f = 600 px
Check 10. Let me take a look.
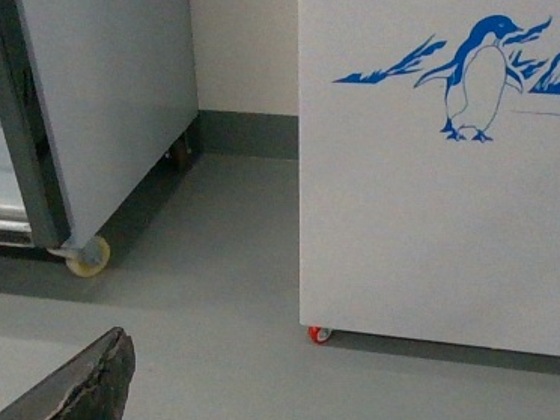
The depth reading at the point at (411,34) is 57.4 cm.
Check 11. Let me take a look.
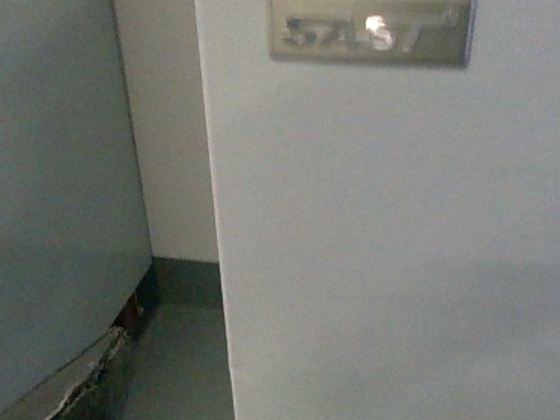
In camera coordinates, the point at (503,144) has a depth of 22.5 cm.
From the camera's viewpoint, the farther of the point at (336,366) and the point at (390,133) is the point at (336,366).
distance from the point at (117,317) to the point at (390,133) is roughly 82.0 cm
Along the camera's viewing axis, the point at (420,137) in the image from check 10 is 62.1 cm out.
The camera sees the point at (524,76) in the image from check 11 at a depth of 21.2 cm.
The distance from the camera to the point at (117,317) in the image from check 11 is 96.9 cm.
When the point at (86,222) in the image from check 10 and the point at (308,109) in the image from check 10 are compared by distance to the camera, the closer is the point at (308,109) in the image from check 10.
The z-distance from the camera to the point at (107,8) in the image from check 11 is 86.4 cm.
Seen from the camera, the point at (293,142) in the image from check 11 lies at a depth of 24.4 cm.
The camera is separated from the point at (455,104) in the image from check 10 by 59.5 cm.
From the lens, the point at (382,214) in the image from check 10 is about 67.7 cm away.
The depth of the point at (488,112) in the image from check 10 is 58.9 cm.
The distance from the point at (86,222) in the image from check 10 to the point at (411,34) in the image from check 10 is 51.2 cm.
